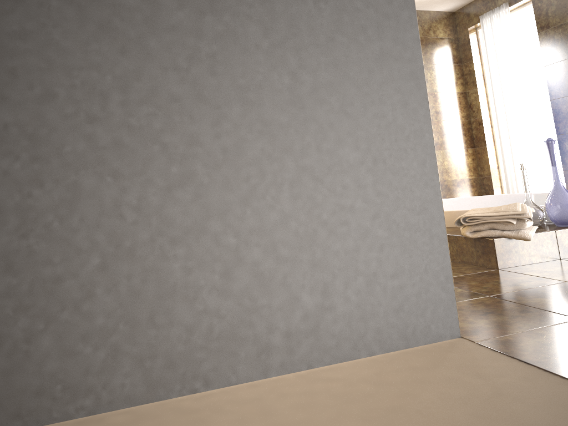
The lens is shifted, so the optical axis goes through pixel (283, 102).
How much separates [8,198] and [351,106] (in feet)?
2.58

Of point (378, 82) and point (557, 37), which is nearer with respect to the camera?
point (378, 82)

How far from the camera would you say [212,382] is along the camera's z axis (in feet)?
3.26

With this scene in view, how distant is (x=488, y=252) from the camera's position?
6.64 feet

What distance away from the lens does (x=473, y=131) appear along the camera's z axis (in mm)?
5953

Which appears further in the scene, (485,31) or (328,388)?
(485,31)

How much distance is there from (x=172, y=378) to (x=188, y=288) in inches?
6.8

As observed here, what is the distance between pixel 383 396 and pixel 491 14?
5.42 meters

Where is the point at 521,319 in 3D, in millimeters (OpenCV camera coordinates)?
(635, 581, 1283)

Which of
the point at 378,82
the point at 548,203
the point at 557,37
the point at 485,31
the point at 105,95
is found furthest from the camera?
the point at 485,31

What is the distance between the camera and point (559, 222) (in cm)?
220

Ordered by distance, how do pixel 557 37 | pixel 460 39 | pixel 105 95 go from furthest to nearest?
pixel 460 39 > pixel 557 37 > pixel 105 95

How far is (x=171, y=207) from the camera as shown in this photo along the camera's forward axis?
104cm

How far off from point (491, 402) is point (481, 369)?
0.15 metres

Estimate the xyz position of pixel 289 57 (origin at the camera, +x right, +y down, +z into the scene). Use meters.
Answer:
(0.01, -0.11, 1.19)

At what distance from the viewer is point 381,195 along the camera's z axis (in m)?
1.20

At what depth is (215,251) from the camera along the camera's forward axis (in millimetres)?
1047

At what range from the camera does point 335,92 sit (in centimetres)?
121

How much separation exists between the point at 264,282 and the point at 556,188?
176 centimetres

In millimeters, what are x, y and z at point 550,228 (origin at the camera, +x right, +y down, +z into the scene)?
(1218, 574, 2191)

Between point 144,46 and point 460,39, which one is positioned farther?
point 460,39

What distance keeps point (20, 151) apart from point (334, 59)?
743 mm

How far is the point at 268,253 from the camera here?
1082mm
